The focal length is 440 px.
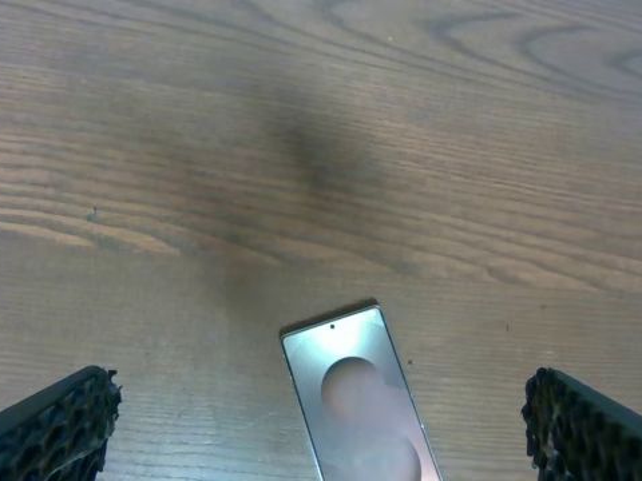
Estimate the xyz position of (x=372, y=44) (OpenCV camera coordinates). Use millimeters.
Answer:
(48, -181, 400)

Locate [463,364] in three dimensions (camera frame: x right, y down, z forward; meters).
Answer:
(0.107, 0.093, 0.324)

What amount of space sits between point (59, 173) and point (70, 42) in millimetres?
118

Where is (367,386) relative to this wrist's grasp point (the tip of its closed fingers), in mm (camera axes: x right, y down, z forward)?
(32, 67, 203)

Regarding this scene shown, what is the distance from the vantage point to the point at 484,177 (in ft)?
1.234

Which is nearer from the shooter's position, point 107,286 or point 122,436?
point 122,436

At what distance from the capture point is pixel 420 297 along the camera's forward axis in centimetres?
33.4

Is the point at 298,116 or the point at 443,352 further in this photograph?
the point at 298,116

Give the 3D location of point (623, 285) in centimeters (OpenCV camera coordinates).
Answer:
(25.9, 3.8, 36.5)

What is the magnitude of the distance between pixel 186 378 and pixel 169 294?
0.059 meters

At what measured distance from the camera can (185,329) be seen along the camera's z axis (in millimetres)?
301

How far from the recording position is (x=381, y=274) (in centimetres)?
33.5

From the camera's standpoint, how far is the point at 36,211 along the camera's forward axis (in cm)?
30.9

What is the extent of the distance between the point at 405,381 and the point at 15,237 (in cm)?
29.0

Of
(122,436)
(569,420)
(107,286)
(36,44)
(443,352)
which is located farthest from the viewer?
(36,44)

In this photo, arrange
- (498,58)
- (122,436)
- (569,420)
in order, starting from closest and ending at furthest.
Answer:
(569,420)
(122,436)
(498,58)

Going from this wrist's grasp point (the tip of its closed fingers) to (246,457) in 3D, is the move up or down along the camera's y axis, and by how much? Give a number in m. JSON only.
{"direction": "down", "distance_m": 0.108}

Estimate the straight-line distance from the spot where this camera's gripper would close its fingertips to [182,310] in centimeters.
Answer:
23.1

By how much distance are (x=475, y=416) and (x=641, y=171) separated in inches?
11.35

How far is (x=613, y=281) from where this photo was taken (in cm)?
36.5

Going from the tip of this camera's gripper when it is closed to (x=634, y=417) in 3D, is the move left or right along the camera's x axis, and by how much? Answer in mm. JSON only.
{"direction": "right", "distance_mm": 53}

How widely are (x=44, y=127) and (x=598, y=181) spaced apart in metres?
0.470

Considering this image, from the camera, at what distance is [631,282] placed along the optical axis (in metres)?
0.367

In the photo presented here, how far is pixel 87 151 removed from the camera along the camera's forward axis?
0.328 metres

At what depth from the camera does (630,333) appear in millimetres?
353

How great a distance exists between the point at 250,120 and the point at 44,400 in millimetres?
308

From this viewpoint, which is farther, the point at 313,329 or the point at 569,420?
the point at 313,329
